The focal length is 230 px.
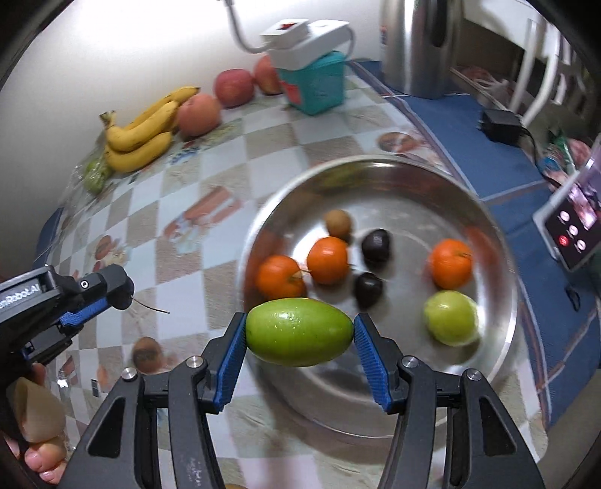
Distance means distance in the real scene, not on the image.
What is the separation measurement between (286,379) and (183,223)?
201 mm

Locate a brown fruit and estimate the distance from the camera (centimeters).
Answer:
[338, 223], 18.5 centimeters

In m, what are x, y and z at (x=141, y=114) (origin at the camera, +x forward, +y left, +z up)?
(0.286, 0.291, 0.264)

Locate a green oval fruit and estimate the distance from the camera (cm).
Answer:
[299, 332], 10.1 cm

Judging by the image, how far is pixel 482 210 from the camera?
153 millimetres

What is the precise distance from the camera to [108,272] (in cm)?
12.3

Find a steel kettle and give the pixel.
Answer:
(421,45)

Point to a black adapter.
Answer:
[502,126]

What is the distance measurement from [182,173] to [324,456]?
361 mm

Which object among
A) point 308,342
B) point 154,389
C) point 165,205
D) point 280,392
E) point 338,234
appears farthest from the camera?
point 165,205

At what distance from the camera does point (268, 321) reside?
10.4 cm

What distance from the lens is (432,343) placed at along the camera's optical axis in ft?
0.505

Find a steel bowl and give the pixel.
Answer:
(500,331)

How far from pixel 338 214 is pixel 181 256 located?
0.168 metres

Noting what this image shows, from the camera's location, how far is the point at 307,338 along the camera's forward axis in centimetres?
10.0

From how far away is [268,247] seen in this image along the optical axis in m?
0.190

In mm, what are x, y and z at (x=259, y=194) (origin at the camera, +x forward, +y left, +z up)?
(236, 43, 68)

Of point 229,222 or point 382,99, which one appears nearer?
point 229,222

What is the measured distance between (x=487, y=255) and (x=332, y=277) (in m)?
0.144

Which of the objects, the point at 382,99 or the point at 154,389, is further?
the point at 382,99

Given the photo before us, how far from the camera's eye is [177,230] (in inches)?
9.44

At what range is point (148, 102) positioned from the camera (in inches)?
12.36

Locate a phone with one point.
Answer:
[573,230]
